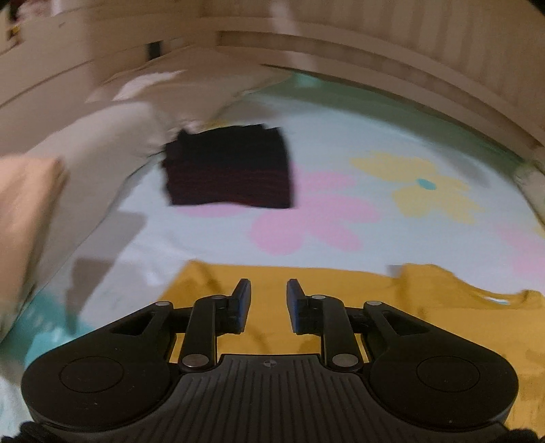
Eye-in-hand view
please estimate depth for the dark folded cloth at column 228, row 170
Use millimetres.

approximately 381 millimeters

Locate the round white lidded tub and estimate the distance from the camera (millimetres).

not found

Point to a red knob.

red knob not found

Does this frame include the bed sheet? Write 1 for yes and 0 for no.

1

